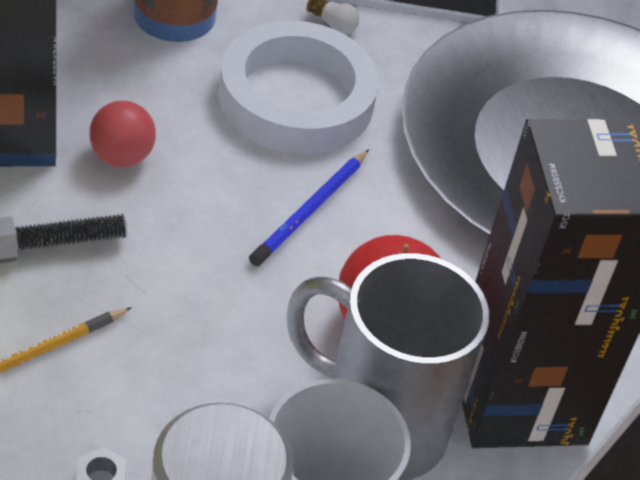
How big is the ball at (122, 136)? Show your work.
Real size ≈ 4.2 cm
Opposite edges: (122, 100), (122, 166)
Size in pixels = 166 - 100 = 66 px
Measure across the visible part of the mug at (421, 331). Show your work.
Real size ≈ 8.2 cm
Opposite edges: (358, 382), (478, 287)
Size in pixels = √((478 - 358)² + (382 - 287)²) = 153 px
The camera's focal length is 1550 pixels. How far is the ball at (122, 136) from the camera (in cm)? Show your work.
Distance = focal length × real size / size in pixels = 1550 × 4.2 / 66 = 98.6 cm
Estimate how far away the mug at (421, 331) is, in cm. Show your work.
Distance = focal length × real size / size in pixels = 1550 × 8.2 / 153 = 83.1 cm
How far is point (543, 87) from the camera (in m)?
1.103
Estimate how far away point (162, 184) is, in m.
0.998
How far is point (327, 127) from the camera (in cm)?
101.9
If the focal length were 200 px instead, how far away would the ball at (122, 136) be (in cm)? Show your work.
Distance = focal length × real size / size in pixels = 200 × 4.2 / 66 = 12.7 cm
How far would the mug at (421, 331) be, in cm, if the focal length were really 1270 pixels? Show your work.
Distance = focal length × real size / size in pixels = 1270 × 8.2 / 153 = 68.1 cm
